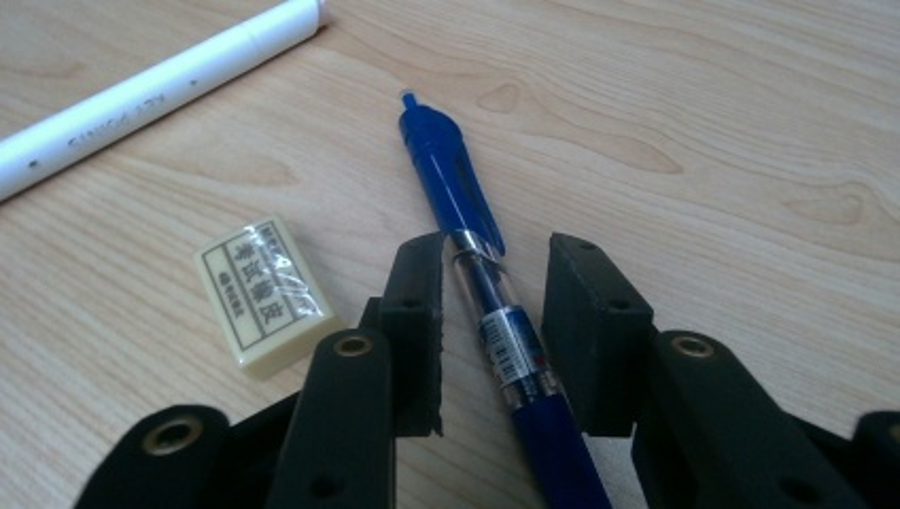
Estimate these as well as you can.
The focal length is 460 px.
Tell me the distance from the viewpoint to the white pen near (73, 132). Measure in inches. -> It's roughly 5.1in from the lens.
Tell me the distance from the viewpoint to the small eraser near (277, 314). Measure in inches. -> It's roughly 3.9in from the lens.
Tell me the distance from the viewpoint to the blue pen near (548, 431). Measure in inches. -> It's roughly 3.5in from the lens.
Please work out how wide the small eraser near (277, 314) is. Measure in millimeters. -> 21mm wide.
